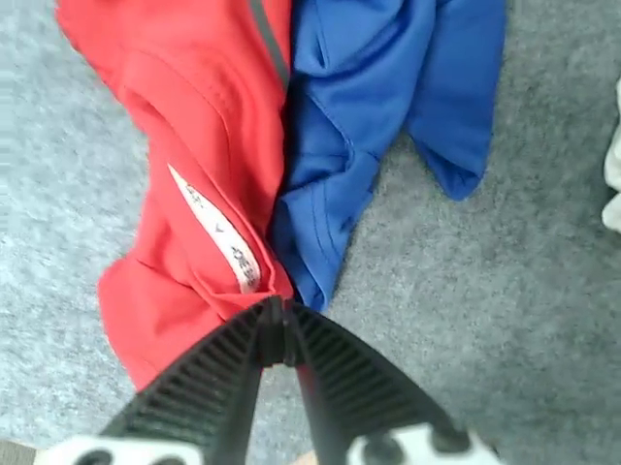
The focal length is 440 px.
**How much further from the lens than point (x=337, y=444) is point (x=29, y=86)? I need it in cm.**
15.6cm

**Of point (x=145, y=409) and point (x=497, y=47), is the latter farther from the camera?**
Yes

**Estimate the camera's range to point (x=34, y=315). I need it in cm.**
25.7cm

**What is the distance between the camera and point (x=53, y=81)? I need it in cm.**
23.4cm

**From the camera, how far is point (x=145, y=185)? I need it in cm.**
23.9cm

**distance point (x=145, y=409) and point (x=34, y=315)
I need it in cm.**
21.5cm

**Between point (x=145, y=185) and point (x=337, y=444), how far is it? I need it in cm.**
19.6cm

